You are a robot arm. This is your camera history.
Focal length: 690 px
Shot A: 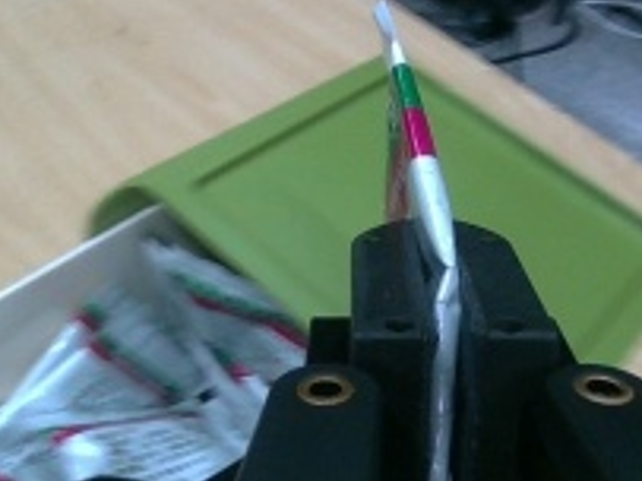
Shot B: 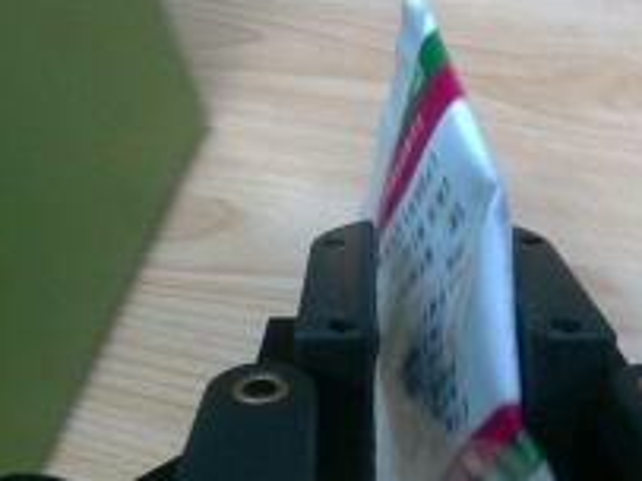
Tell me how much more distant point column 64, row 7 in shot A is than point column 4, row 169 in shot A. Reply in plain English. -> My estimate is 4.4 inches.
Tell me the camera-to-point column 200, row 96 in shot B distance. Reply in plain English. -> 7.2 inches.
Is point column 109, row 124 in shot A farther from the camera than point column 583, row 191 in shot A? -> Yes
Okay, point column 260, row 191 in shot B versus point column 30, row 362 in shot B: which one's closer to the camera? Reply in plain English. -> Point column 30, row 362 in shot B sits closer.
